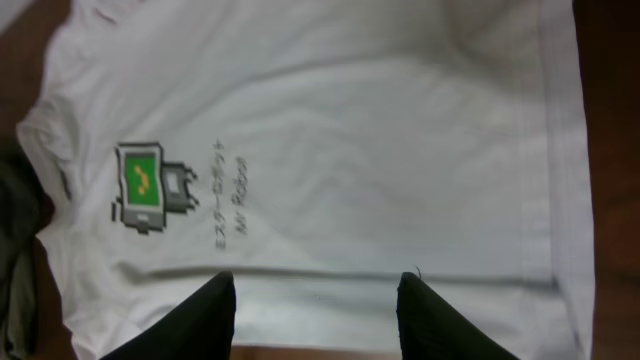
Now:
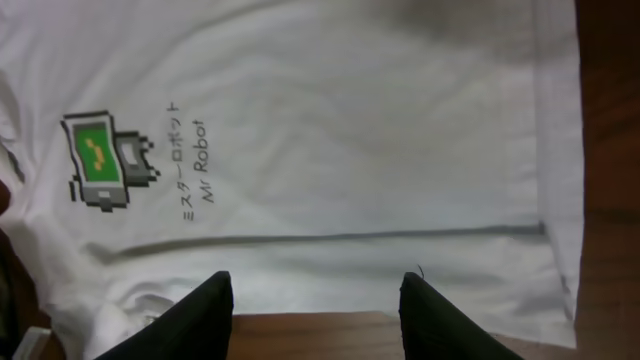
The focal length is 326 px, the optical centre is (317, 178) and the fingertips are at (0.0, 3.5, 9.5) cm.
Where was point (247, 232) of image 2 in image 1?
[274, 264]
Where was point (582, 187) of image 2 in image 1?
[592, 247]
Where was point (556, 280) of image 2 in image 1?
[569, 336]
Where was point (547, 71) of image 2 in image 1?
[559, 141]
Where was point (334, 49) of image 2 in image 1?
[371, 108]
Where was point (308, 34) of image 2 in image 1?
[350, 93]
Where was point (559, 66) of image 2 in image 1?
[570, 137]
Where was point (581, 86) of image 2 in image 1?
[589, 156]
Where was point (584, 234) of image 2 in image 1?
[596, 292]
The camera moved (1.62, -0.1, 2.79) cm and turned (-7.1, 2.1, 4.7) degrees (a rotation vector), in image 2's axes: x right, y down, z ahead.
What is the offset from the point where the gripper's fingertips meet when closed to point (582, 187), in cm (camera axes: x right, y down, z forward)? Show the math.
Same point in image 1: (592, 247)
Lens distortion: small, but the parallax is too slight for a reliable depth
Depth by eye ~ 20.0 cm
Right of the camera ~ 16.5 cm
Down from the camera ~ 0.6 cm
From the fingertips = (right, down, depth) - fingertips = (16.5, 0.6, 20.0) - (0.0, 3.5, 9.5) = (16.5, -2.9, 10.5) cm
Is that point where the fingertips would close? no
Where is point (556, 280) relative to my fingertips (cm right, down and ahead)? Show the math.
Same point in image 1: (569, 336)
Lens distortion: small
Without the rotation = (569, 336) rotated by (7.1, -2.1, -4.7) degrees = (549, 267)
Disparity in y = 267 - 280 = -13 px
Pixels from centre = 267 - 178 = 89 px
Depth = (focal length * move down - pixels from centre * move ahead) / disparity = (326 * (-0.1) - 89 * 2.79) / (-13) = (-32.6 - 248.31) / (-13) = -280.91 / (-13) = 21.6 cm
Right of the camera ~ 16.1 cm
Down from the camera ~ 6.9 cm
From the fingertips = (right, down, depth) - fingertips = (16.1, 6.9, 21.6) - (0.0, 3.5, 9.5) = (16.1, 3.4, 12.1) cm
Is that point where the fingertips would close? no
